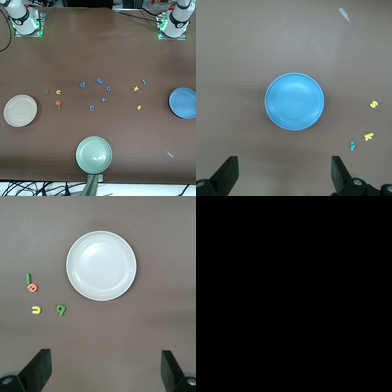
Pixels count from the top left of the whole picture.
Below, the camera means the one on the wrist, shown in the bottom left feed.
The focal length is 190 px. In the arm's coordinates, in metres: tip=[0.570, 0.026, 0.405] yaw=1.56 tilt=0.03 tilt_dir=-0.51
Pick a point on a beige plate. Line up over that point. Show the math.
Beige plate: at (101, 265)
Where the gripper would land: (117, 286)
Gap right in the image ~ -0.048 m
Gap up in the image ~ 0.064 m
Image right, in the arm's axes = (cos(yaw), sin(yaw)) = (cos(1.56), sin(1.56)) = (0.011, 1.000)
Image up, in the arm's axes = (-sin(yaw), cos(yaw)) = (-1.000, 0.011)
Move = gap right * image right + gap up * image up = -0.048 * (0.011, 1.000) + 0.064 * (-1.000, 0.011) = (-0.065, -0.047) m
New position = tip + move = (0.570, 0.026) + (-0.065, -0.047) = (0.505, -0.021) m
Distance to move = sqrt((-0.065)**2 + (-0.047)**2) = 0.080 m
Lined up to begin with (within 0.02 m)? 0.080 >= 0.02, so no
